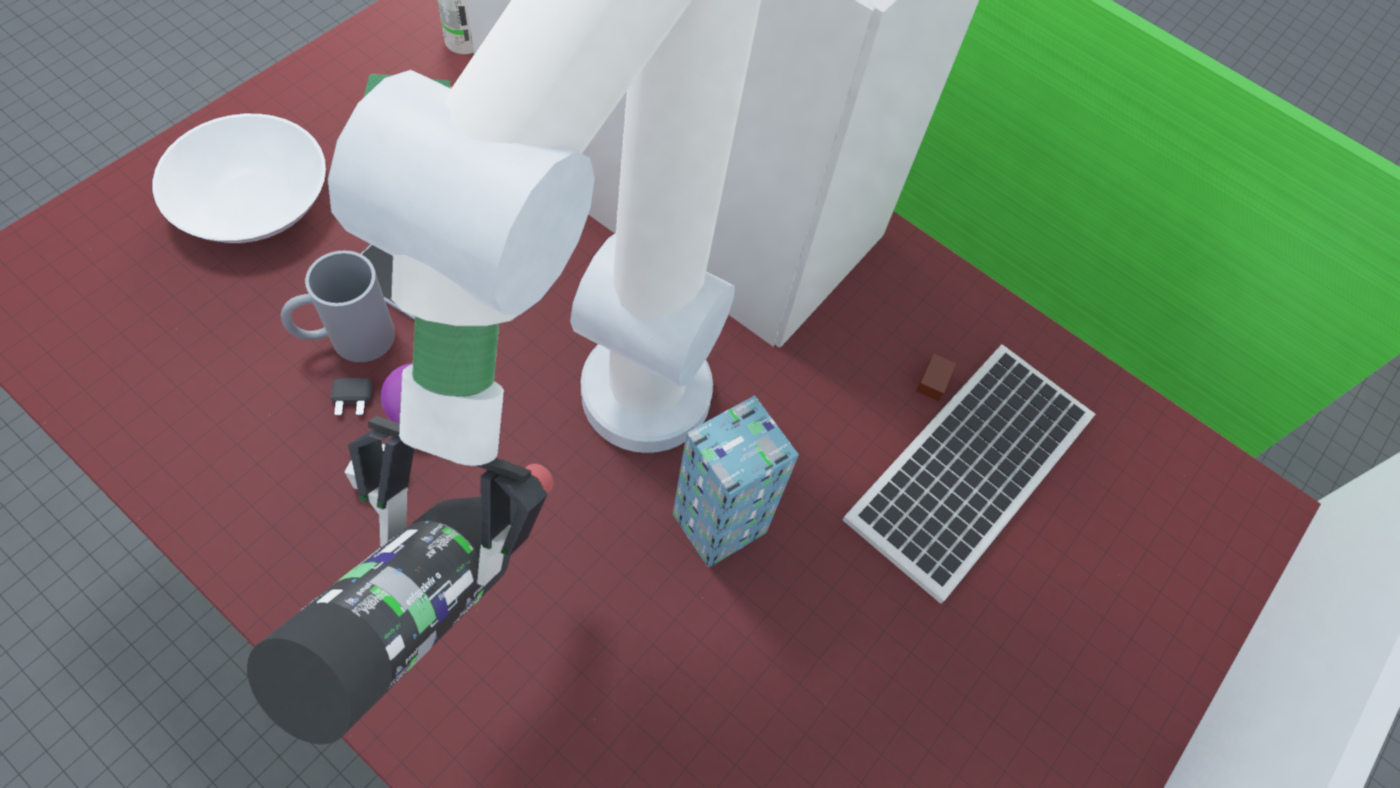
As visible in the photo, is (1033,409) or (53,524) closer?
(1033,409)

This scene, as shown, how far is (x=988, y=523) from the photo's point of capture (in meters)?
1.032

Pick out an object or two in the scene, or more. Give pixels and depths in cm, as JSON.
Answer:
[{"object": "block", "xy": [936, 377], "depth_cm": 111.0}, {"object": "bowl", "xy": [239, 178], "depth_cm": 117.6}]

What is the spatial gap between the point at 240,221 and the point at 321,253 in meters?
0.105

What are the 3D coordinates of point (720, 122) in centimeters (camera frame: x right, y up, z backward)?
(1.5, 19.4, -69.9)

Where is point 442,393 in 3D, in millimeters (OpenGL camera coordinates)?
(-166, 0, -634)

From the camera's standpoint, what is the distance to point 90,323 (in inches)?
42.14

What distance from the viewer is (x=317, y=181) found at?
3.767 ft

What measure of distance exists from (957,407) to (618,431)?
1.249ft

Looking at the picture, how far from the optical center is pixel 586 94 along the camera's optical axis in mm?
561

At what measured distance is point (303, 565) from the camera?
3.164 ft

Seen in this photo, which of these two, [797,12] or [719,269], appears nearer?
[797,12]

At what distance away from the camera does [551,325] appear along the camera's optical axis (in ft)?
3.678

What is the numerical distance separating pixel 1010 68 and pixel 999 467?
0.661 meters

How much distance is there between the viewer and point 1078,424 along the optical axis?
43.46 inches

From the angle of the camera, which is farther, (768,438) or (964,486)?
(964,486)

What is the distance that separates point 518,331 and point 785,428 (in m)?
0.321

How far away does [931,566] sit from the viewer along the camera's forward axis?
1.004 meters
